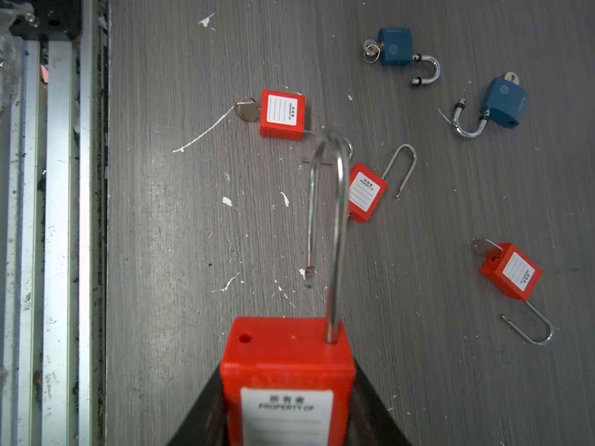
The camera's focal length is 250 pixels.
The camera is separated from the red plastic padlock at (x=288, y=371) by 6.9 cm.
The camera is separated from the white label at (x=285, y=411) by 7.2 cm.
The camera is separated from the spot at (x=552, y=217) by 31.1 cm.
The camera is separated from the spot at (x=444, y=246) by 28.7 cm.
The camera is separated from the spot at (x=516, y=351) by 28.6 cm.
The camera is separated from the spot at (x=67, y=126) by 24.0 cm.
